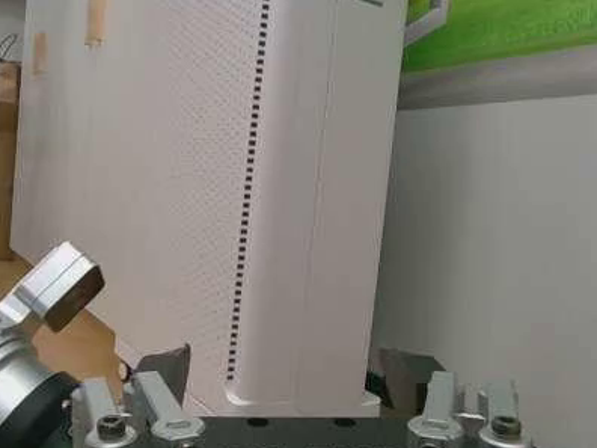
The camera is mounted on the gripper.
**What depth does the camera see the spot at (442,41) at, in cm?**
About 129.9 cm.

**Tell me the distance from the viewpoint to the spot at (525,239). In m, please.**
The spot at (525,239) sits about 1.122 m away.

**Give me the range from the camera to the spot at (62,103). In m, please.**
Close to 2.022 m.

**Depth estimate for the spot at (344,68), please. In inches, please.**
It's roughly 38.4 in from the lens.

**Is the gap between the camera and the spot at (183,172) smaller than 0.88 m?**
Nope.

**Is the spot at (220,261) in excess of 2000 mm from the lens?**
Nope.

